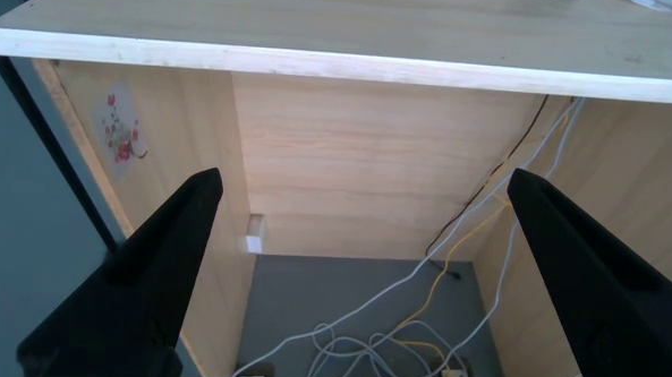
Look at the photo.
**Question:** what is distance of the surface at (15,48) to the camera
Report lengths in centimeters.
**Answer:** 24.6 cm

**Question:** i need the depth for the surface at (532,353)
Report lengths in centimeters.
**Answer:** 95.9 cm

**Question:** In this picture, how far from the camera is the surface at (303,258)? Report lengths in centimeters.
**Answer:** 126.8 cm

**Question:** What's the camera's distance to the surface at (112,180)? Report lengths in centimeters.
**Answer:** 36.5 cm

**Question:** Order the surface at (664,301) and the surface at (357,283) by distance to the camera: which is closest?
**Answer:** the surface at (664,301)

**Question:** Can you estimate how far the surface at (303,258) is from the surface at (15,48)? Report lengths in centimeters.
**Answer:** 107.7 cm

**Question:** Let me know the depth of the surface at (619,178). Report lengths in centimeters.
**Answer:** 72.1 cm

